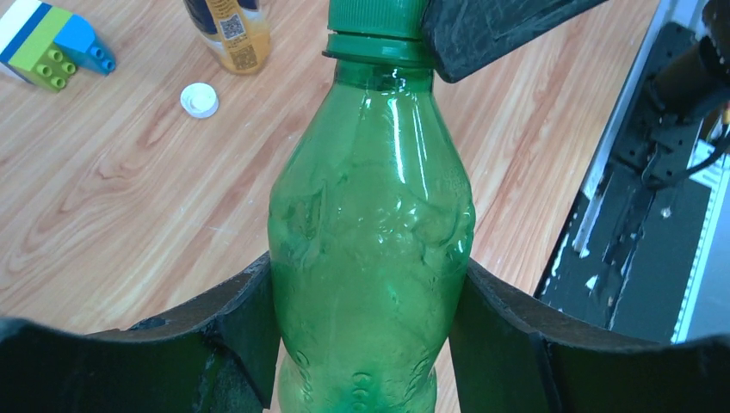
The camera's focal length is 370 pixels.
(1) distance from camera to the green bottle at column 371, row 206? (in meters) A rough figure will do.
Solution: Looks like 0.09 meters.
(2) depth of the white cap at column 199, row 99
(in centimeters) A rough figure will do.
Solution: It's about 33 centimeters away.
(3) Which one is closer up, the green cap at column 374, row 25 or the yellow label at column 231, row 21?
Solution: The green cap sits closer.
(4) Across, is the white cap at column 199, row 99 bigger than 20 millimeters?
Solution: yes
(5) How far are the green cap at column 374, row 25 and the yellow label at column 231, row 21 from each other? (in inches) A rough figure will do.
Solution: About 10 inches.
